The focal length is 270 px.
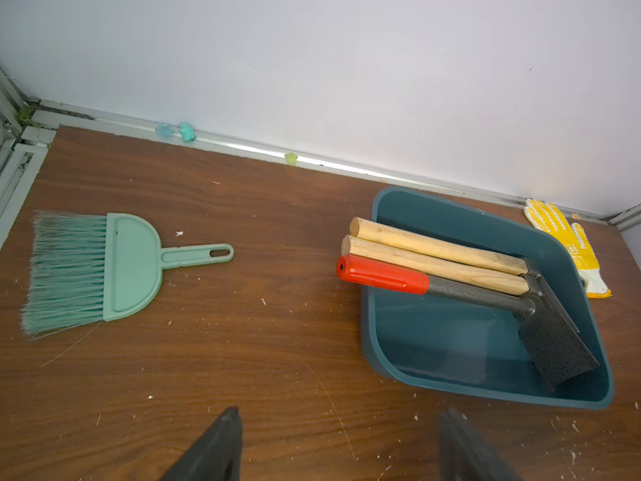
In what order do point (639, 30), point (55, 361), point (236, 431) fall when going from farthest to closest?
point (639, 30) > point (55, 361) > point (236, 431)

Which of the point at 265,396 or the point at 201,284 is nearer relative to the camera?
the point at 265,396

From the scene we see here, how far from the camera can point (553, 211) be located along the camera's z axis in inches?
22.47

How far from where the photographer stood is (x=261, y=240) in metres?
0.377

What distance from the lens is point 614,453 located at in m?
0.348

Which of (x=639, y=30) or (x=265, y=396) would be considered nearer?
(x=265, y=396)

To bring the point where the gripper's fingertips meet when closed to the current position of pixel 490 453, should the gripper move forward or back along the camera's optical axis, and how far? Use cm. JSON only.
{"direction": "back", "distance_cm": 2.6}

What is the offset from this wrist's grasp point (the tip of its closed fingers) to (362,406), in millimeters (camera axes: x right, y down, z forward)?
(44, 125, 212)

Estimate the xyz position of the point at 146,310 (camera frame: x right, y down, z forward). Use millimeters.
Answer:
(-187, 73, 301)

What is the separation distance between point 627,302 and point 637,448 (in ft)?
0.940

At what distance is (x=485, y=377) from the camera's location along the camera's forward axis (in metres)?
0.355

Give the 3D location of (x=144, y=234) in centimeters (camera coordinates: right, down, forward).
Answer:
(-20.9, -0.5, 33.7)

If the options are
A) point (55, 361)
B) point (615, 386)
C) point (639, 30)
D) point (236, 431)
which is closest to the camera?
point (236, 431)

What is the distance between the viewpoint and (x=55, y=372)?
0.259 m

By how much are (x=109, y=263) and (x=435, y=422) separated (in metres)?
0.416

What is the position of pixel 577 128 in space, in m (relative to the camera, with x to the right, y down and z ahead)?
(0.417, -0.170, 0.426)

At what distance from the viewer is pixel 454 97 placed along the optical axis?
38.9 cm

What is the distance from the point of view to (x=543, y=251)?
42.5cm

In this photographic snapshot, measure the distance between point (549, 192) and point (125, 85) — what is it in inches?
30.34

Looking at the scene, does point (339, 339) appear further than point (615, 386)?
No

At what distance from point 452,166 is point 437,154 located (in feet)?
0.158

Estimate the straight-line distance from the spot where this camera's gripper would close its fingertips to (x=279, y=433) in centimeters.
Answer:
22.9

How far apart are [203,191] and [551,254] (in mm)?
545

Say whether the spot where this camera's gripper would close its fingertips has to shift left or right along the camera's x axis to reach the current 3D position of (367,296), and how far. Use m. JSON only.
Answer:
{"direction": "right", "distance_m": 0.046}

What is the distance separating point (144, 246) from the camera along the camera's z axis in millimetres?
329

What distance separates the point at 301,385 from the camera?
300 millimetres

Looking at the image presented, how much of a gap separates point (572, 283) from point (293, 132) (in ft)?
1.578
